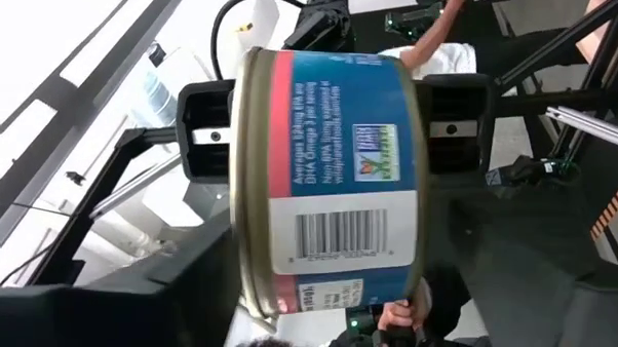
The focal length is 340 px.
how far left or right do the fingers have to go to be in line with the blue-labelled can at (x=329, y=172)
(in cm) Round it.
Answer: Looks like 1 cm to the left.
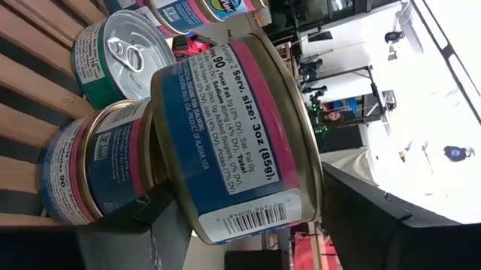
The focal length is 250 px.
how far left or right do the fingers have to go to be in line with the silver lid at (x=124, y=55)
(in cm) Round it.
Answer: Looks like 9 cm to the left.
